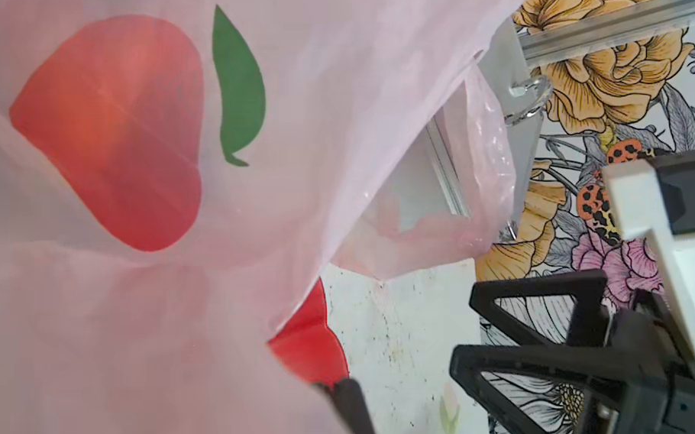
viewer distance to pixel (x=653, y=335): 26 cm.
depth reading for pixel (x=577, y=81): 85 cm.
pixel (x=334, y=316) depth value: 53 cm.
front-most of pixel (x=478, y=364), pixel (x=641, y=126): Pixel (x=478, y=364).
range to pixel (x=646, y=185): 24 cm.
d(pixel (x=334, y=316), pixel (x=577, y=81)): 59 cm.
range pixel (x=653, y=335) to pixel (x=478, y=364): 8 cm.
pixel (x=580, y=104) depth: 84 cm.
